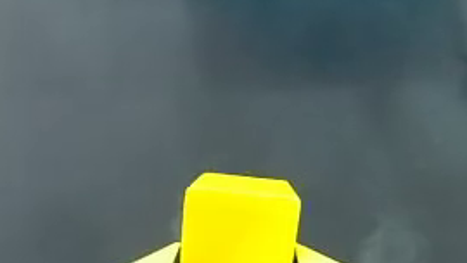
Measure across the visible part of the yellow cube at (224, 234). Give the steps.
Actual size ≈ 3.2 cm
Edge pixels: (182, 229), (295, 243)
Apparent size = √((295 - 182)² + (243 - 229)²) = 114 px
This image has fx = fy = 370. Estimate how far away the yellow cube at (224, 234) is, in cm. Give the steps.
Distance = focal length × actual size / apparent size = 370 × 3.2 / 114 = 10.4 cm
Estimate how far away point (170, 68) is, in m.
0.228
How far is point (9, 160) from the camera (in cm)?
23.3
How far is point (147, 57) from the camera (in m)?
0.230
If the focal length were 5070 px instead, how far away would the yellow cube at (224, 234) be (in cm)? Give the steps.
Distance = focal length × actual size / apparent size = 5070 × 3.2 / 114 = 142.3 cm
